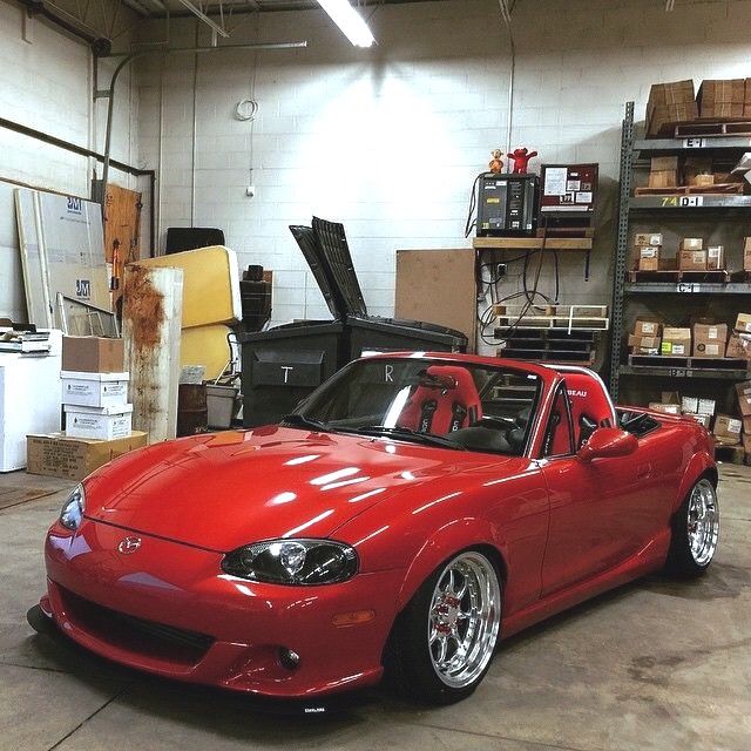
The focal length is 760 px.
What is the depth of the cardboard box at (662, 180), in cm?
786.3
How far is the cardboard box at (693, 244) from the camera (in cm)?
769.1
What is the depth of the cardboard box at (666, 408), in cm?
776.0
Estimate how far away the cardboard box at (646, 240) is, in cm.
785.9
